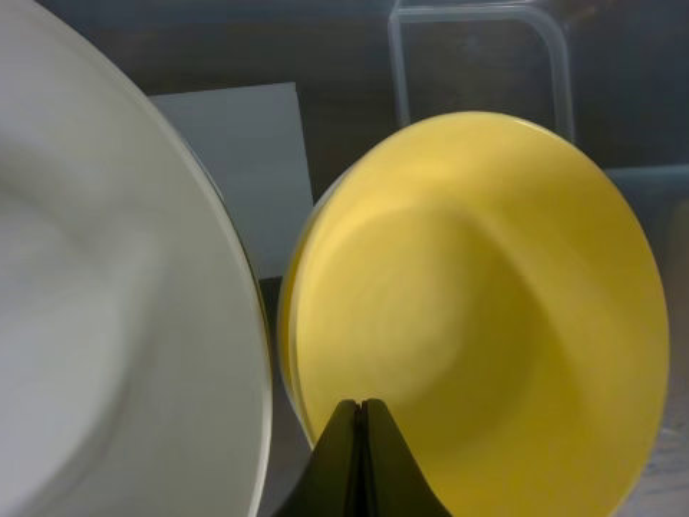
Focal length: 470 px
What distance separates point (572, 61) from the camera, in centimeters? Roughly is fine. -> about 20 cm
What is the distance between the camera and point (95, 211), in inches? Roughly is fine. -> about 6 in
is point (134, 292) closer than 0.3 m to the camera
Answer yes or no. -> yes
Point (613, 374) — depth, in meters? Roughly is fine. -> about 0.15 m
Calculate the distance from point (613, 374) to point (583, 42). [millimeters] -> about 143 mm
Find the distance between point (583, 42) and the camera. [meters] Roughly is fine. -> about 0.20 m
